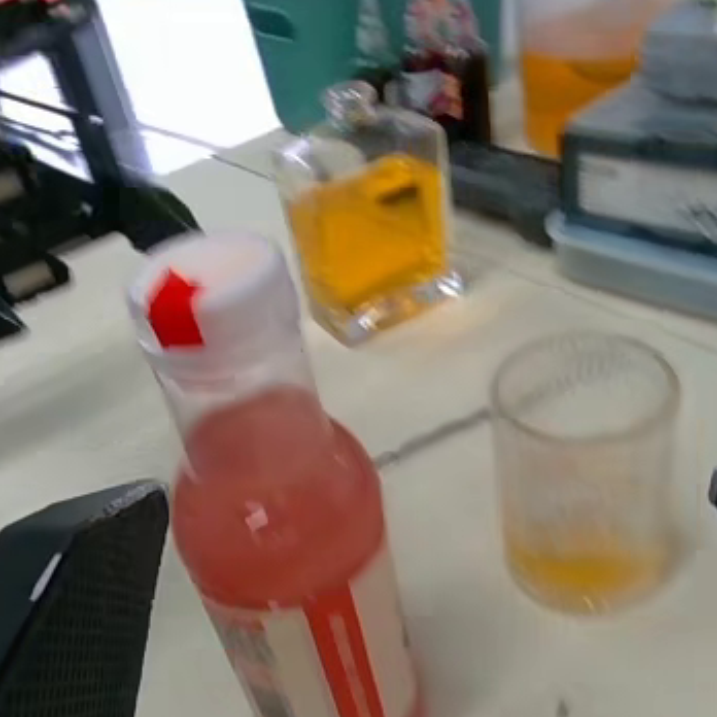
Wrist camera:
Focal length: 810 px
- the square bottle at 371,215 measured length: 14.3 centimetres
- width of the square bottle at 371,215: 9.8 centimetres
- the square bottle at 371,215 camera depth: 47.4 centimetres
